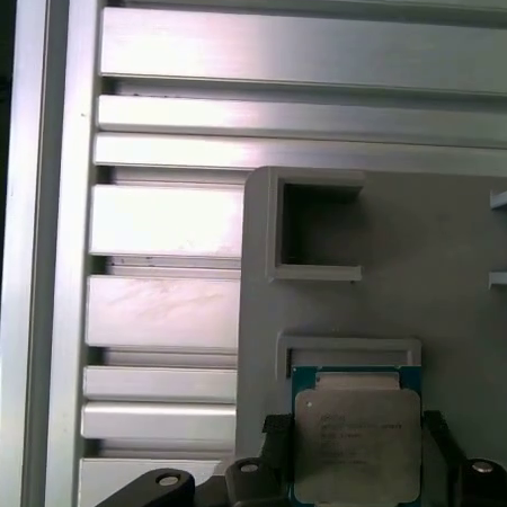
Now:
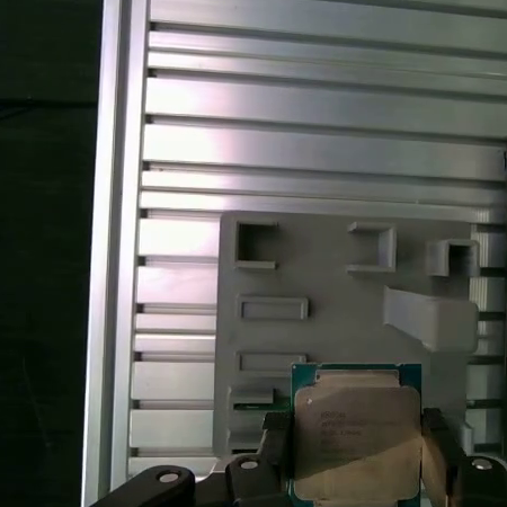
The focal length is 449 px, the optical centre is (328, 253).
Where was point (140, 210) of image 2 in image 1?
[95, 168]
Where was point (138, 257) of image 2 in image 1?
[90, 257]
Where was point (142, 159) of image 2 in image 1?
[99, 72]
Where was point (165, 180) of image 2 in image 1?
[141, 113]
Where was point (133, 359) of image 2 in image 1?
[80, 453]
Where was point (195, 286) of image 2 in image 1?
[197, 315]
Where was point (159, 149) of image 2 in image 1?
[131, 54]
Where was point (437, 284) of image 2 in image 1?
out of view
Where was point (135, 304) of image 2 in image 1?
[85, 347]
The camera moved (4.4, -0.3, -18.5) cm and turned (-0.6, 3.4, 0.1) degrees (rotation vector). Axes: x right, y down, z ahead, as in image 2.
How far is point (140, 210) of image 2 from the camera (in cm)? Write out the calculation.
Same point in image 1: (95, 168)
Lens distortion: small
Corrected for the turn = (95, 168) rotated by (0.6, -3.4, -0.1) degrees = (59, 161)
Disparity in x = 59 − 140 = -81 px
Pixels from centre = 59 − 328 = -269 px
Depth = (focal length × move right − pixels from centre × move ahead) ÷ disparity = (449 × 4.4 − (-269) × (-18.5)) ÷ (-81) = (1975.6 − 4976.5) ÷ (-81) = -3000.9 ÷ (-81) = 37.0 cm
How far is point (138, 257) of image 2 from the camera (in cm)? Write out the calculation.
Same point in image 1: (90, 257)
Lens distortion: small
Corrected for the turn = (90, 257) rotated by (0.6, -3.4, -0.1) degrees = (55, 253)
Disparity in x = 55 − 138 = -83 px
Pixels from centre = 55 − 328 = -273 px
Depth = (focal length × move right − pixels from centre × move ahead) ÷ disparity = (449 × 4.4 − (-273) × (-18.5)) ÷ (-83) = (1975.6 − 5050.5) ÷ (-83) = -3074.9 ÷ (-83) = 37.0 cm
